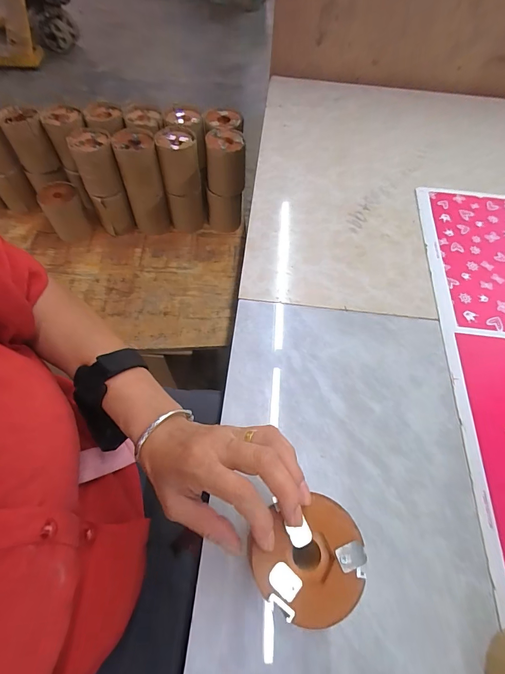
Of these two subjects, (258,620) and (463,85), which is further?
(463,85)

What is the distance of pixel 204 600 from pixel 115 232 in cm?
80.4

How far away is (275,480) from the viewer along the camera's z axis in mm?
226

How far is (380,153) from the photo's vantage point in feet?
2.080

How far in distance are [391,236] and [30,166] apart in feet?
2.730

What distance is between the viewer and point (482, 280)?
49.5 cm

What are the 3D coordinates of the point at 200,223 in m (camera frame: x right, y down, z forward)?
(-0.132, -0.291, 0.876)

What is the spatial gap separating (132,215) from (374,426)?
74.4 centimetres

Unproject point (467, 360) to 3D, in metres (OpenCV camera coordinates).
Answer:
(0.268, 0.029, 0.428)

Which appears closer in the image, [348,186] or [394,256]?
[394,256]

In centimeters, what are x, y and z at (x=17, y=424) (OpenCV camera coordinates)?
(-15.5, 5.8, 22.7)

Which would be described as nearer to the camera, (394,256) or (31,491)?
(31,491)

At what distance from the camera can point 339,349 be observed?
42.9 cm

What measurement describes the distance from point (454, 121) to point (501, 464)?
0.667 m

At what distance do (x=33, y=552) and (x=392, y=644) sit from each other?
29.6 centimetres

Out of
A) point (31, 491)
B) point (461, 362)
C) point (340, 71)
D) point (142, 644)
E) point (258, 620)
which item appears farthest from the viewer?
point (340, 71)

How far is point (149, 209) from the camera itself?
817 millimetres

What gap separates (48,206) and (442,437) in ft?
2.924

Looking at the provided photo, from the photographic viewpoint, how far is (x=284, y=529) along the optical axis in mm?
243

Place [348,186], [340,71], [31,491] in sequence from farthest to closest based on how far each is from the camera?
1. [340,71]
2. [348,186]
3. [31,491]

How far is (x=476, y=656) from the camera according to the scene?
292 millimetres

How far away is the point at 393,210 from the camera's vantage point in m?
0.565

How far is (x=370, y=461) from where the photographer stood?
1.193 ft
